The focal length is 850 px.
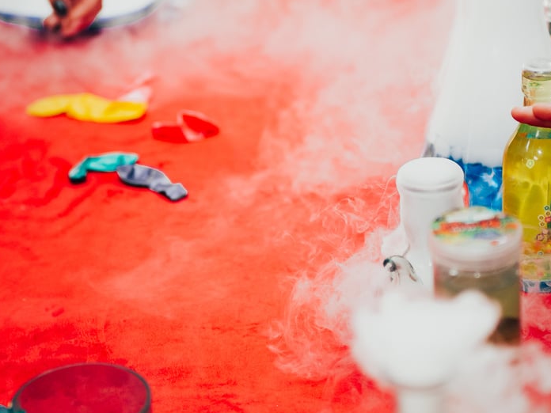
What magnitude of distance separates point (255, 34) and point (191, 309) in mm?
1289

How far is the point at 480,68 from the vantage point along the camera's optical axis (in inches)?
44.1

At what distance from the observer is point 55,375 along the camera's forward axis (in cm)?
71

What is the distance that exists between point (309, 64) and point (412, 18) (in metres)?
0.41

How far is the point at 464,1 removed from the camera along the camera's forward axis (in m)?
1.12

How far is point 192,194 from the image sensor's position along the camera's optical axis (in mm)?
1471

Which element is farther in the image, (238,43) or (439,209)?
(238,43)

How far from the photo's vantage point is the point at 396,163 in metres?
1.43

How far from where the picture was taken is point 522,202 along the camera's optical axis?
1020 millimetres

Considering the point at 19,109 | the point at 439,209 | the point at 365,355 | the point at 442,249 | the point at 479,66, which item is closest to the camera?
the point at 365,355

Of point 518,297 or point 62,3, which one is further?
point 62,3

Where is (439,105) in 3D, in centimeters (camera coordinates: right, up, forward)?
(23, 14, 117)

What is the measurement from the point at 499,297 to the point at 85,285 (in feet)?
2.15

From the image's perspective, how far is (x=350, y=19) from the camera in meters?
2.29

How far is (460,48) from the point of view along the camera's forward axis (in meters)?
1.15

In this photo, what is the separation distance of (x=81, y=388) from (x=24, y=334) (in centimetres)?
43

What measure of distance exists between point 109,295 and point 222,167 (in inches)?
16.9

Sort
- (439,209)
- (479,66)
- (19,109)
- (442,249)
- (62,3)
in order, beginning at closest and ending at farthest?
1. (442,249)
2. (439,209)
3. (479,66)
4. (19,109)
5. (62,3)

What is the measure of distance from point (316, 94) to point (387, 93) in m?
0.15

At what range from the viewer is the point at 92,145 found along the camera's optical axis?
169 centimetres

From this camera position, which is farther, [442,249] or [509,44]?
[509,44]

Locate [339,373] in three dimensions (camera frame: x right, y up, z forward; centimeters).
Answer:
(7, -19, 95)

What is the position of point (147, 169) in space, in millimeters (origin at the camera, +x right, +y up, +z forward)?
(-228, 65, 1532)
